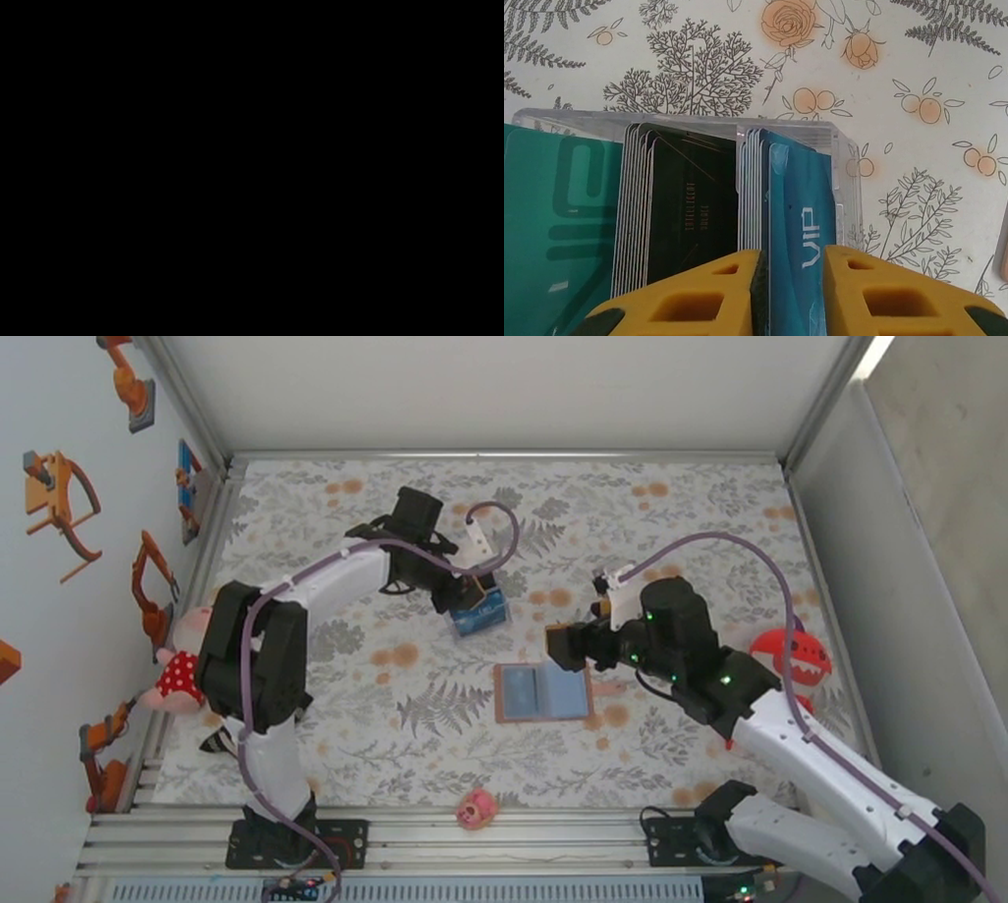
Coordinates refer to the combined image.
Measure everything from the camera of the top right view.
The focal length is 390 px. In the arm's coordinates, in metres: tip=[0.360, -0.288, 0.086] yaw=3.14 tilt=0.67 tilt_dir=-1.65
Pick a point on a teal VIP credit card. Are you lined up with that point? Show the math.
Teal VIP credit card: pixel (804, 222)
Going straight down, the gripper lands at: (788, 253)
Offset right in the image: about 0.006 m
Offset up in the image: about 0.009 m
Image right, in the arm's axes = (cos(yaw), sin(yaw)) = (cos(3.14), sin(3.14)) = (-1.000, 0.002)
Image up, in the arm's axes = (-sin(yaw), cos(yaw)) = (-0.002, -1.000)
Move = offset right * image right + offset up * image up = 0.006 * (-1.000, 0.002) + 0.009 * (-0.002, -1.000) = (-0.006, -0.009) m
New position = tip + move = (0.360, -0.288) + (-0.006, -0.009) = (0.354, -0.297) m
Distance to move = sqrt((-0.006)^2 + (-0.009)^2) = 0.011 m
Lined up (within 0.02 m)? 0.011 < 0.02, so yes
